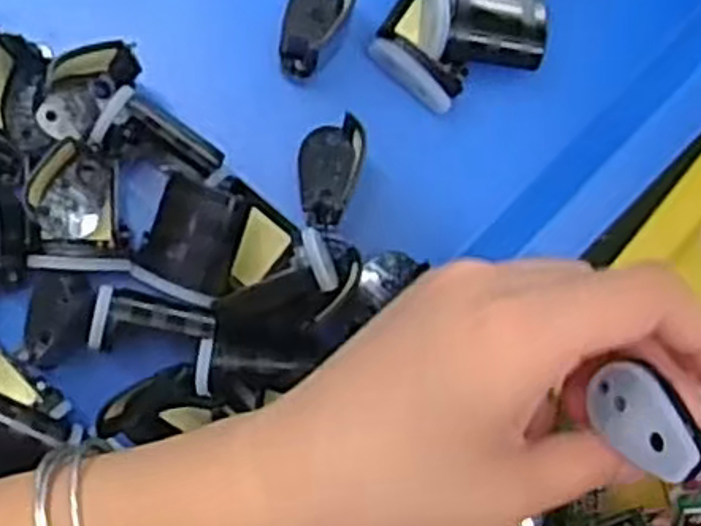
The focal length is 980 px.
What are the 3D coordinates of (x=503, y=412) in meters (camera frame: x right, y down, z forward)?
(0.037, 0.036, 0.232)

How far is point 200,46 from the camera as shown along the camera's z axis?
1.266 ft

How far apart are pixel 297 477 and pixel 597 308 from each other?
85 millimetres

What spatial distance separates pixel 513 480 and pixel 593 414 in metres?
0.037

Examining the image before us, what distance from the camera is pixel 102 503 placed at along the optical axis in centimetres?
26.0

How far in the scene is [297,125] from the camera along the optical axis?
377 millimetres

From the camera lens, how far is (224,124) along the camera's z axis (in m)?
0.379

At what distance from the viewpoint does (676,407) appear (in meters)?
0.246

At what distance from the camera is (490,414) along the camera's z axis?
23.1 centimetres

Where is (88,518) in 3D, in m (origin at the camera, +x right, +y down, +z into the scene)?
(-0.071, 0.070, 0.260)

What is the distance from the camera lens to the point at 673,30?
37.2cm

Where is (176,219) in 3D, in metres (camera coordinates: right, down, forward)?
(-0.061, -0.014, 0.353)

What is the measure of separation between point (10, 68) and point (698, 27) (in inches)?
9.67

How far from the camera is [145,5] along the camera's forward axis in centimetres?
38.7

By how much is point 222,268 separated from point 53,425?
0.083 meters

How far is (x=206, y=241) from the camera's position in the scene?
350 millimetres

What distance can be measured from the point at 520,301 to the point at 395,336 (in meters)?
0.033
